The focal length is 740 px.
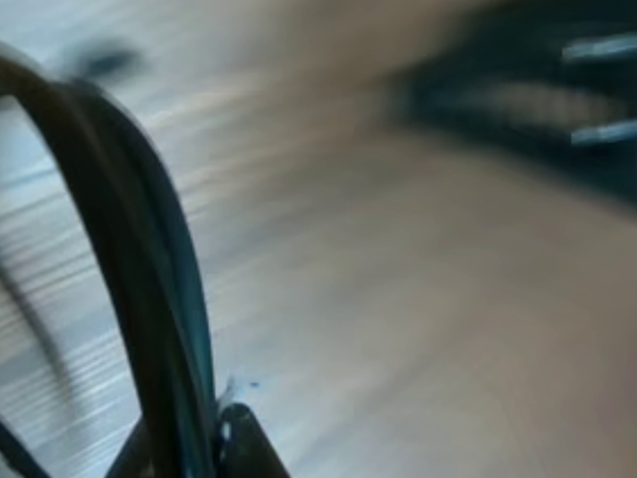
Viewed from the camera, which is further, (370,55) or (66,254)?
(370,55)

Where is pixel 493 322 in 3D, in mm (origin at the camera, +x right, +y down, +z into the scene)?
(97, 47, 443)

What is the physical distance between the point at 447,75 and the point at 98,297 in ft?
0.656

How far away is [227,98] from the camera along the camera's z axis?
354 millimetres

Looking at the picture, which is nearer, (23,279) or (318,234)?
(23,279)

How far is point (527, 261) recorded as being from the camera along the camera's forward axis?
0.452 m

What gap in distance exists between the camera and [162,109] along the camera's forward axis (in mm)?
338

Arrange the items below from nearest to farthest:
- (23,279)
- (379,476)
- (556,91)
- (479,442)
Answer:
(556,91) < (23,279) < (379,476) < (479,442)

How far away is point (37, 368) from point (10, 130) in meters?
0.107

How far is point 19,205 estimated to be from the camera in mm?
310

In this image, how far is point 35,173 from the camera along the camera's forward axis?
312mm

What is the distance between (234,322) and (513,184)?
18.6 cm

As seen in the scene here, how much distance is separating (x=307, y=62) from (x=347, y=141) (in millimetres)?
47

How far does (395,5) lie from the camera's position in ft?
1.297

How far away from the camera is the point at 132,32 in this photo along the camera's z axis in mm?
328

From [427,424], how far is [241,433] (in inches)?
14.10

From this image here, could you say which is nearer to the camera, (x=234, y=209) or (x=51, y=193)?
(x=51, y=193)

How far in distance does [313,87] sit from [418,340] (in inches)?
5.91

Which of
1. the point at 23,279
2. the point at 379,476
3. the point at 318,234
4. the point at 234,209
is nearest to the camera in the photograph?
the point at 23,279

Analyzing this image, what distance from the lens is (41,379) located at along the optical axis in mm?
322

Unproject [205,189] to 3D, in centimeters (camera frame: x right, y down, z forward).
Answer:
(-5.5, -2.4, 35.2)

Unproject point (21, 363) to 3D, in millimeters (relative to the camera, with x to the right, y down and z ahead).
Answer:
(-132, 56, 317)

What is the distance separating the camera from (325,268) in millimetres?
388
